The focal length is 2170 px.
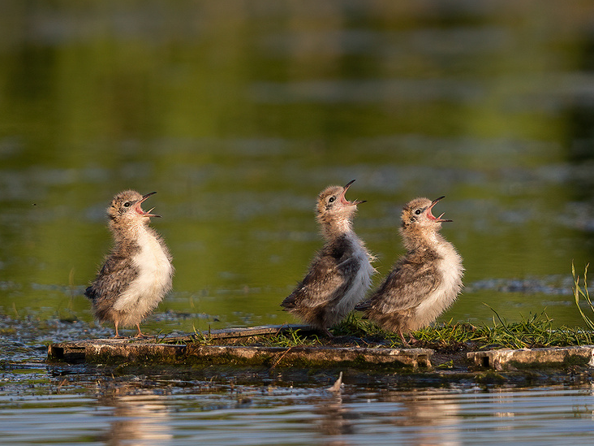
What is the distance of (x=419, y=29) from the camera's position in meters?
45.9

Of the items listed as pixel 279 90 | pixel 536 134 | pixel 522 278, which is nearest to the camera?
pixel 522 278

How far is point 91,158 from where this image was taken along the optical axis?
28874 millimetres

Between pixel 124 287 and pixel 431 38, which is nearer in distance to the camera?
pixel 124 287

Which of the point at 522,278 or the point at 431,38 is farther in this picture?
the point at 431,38

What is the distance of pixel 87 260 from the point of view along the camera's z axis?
21.5 metres

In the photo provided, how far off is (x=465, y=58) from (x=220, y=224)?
17.4 metres

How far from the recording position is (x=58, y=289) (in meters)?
19.9

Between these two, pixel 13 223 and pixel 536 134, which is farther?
pixel 536 134

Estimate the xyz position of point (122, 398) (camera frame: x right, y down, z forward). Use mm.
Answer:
(-1169, 1174, 14593)

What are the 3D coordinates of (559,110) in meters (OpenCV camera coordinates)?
(3.99, -1.72, 32.80)

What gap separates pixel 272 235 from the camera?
22.6 meters

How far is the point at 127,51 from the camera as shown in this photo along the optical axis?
4200 cm

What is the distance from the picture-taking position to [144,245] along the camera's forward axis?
1610 cm

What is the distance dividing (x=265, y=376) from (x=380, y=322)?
992 millimetres

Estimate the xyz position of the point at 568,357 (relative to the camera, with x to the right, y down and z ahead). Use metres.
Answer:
(1.89, 0.93, 15.01)

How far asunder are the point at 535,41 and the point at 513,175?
16.3m

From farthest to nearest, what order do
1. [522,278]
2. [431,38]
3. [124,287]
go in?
[431,38] > [522,278] > [124,287]

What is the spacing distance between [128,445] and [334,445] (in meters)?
1.24

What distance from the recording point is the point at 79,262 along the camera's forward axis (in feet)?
70.1

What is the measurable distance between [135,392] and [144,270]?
4.70ft

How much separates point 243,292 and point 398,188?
6.28m

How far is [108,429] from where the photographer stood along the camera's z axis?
13551mm
